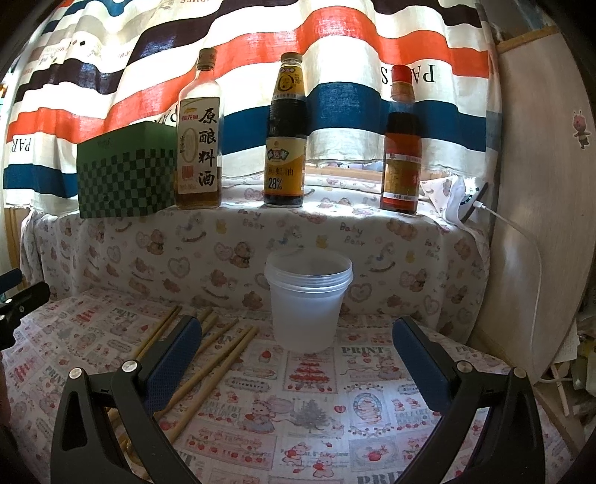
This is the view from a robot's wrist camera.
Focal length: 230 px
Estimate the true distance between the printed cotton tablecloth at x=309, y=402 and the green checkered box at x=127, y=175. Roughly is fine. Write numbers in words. thirty-five centimetres
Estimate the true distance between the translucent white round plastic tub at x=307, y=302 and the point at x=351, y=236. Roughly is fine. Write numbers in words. eleven centimetres
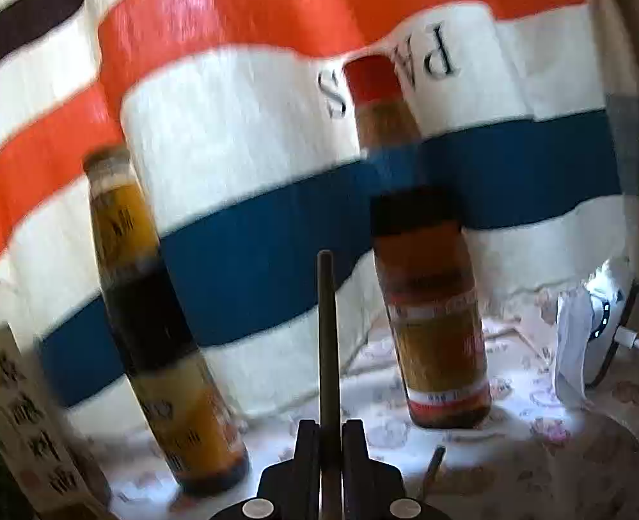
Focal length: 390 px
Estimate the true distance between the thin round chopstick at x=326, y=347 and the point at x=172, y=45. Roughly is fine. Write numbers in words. sixteen centimetres
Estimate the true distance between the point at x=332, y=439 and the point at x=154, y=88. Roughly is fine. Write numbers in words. eighteen centimetres
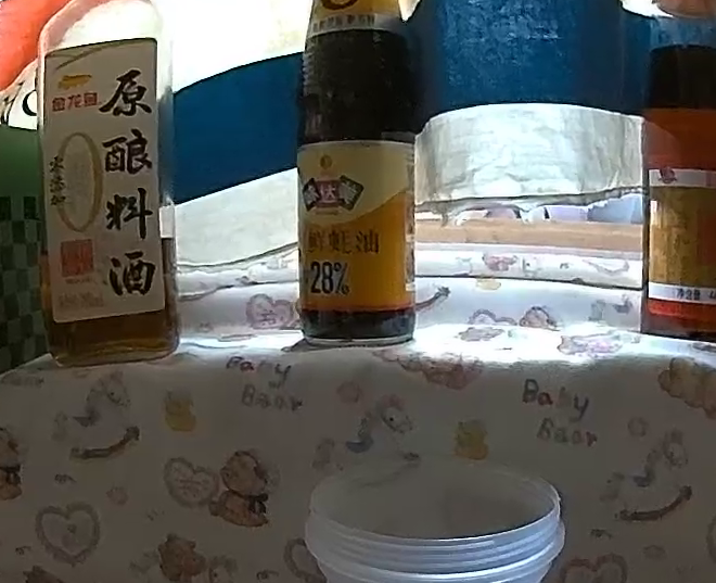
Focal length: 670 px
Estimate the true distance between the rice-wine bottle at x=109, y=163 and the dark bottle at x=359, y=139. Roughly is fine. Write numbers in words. twelve centimetres
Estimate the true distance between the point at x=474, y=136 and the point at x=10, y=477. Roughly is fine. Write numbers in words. twenty-eight centimetres
